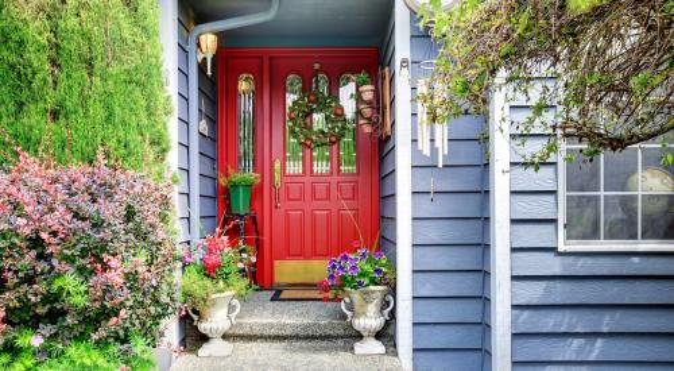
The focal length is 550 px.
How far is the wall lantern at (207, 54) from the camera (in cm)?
406.8
